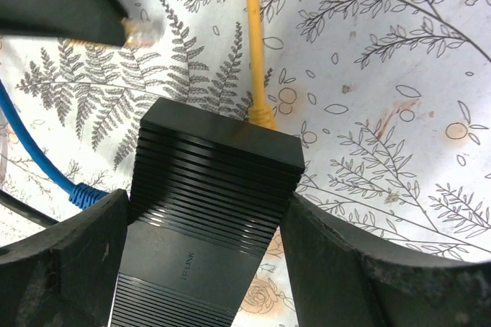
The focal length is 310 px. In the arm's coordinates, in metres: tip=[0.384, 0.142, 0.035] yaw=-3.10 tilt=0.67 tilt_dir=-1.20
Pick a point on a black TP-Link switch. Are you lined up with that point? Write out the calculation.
Black TP-Link switch: at (220, 166)
Spot straight below the gripper: (203, 195)
Offset right in the image ~ 0.012 m
Offset up in the image ~ 0.020 m
Image right, in the arm's axes = (cos(yaw), sin(yaw)) = (cos(-3.10), sin(-3.10)) = (-0.999, -0.042)
Image up, in the arm's axes = (-sin(yaw), cos(yaw)) = (0.042, -0.999)
Move = offset right * image right + offset up * image up = 0.012 * (-0.999, -0.042) + 0.020 * (0.042, -0.999) = (-0.011, -0.020) m
New position = tip + move = (0.384, 0.142) + (-0.011, -0.020) = (0.373, 0.122) m
Length of the move = sqrt((-0.011)**2 + (-0.020)**2) = 0.023 m
Lined up (within 0.02 m)? 0.023 >= 0.02, so no
